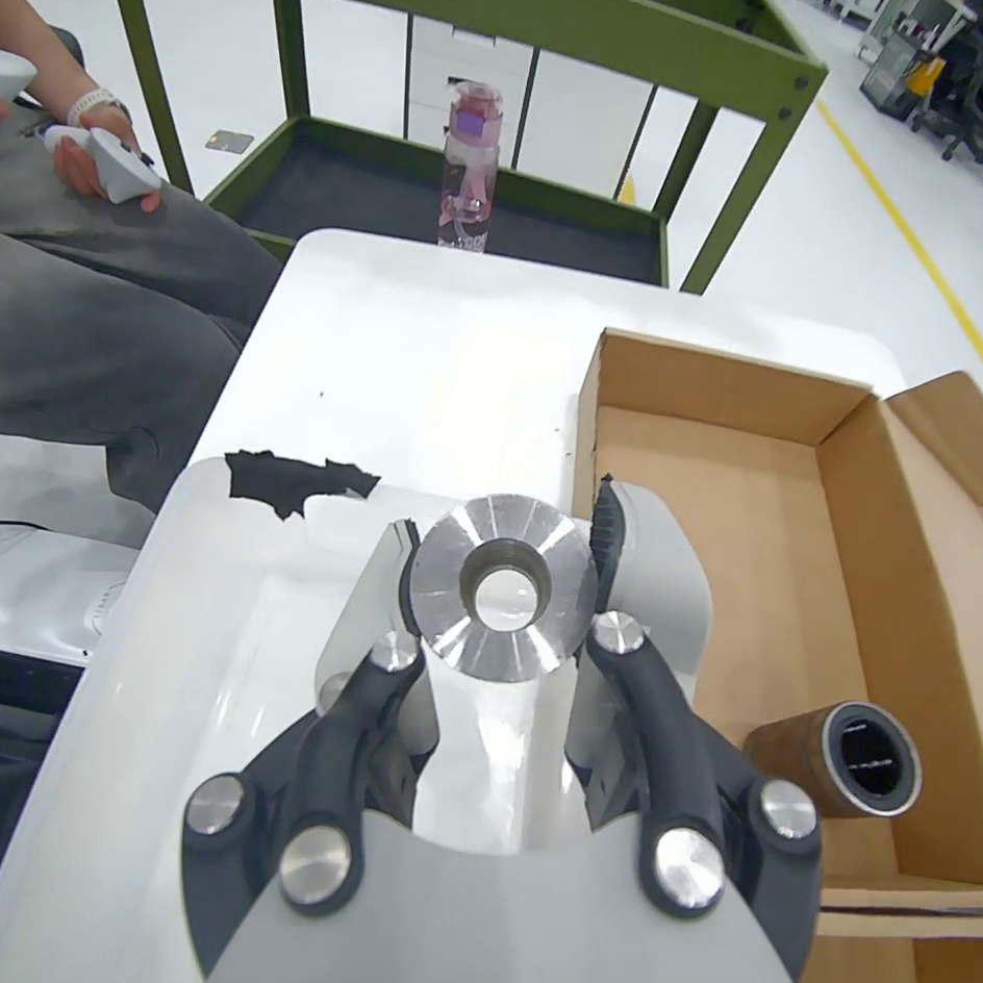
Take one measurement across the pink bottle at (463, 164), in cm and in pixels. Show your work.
Actual span ≈ 7.4 cm
Opposite edges: (443, 163), (498, 168)
Span in the image = √((498 − 443)² + (168 − 163)²) = 55 px
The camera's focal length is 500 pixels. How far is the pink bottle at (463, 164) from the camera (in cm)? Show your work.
Distance = focal length × actual span ÷ span in the image = 500 × 7.4 ÷ 55 = 67.3 cm
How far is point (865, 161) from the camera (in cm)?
247.5
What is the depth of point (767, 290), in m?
1.661
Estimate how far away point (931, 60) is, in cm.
273.1
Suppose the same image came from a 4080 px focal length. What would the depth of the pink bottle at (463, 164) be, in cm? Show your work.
Distance = focal length × actual span ÷ span in the image = 4080 × 7.4 ÷ 55 = 548.9 cm
